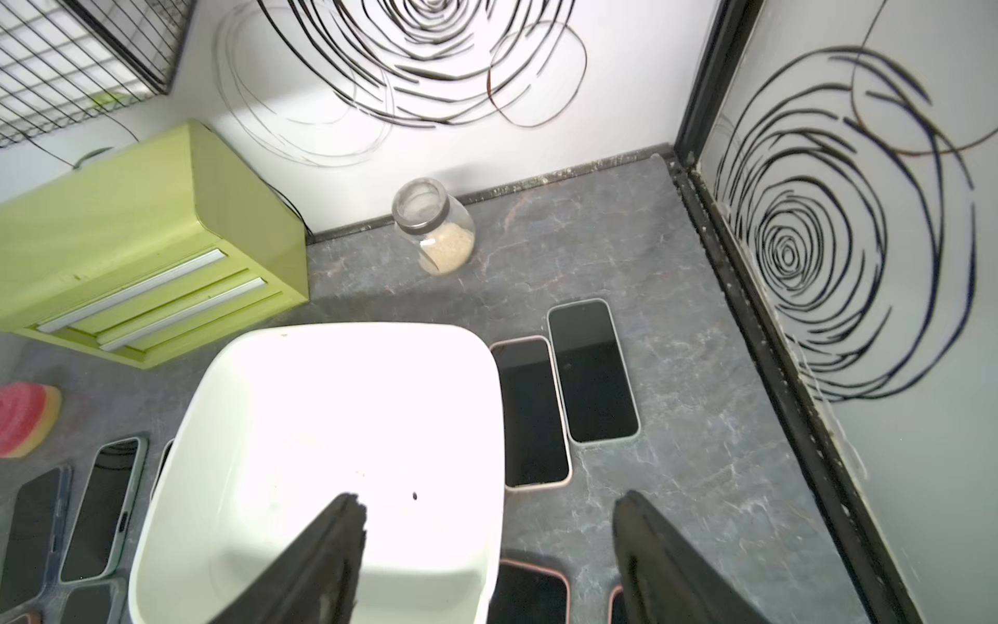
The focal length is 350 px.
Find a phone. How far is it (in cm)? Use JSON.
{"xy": [598, 395], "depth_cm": 37.5}
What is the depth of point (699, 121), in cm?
46.9
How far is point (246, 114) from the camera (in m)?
0.440
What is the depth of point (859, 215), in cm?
29.5
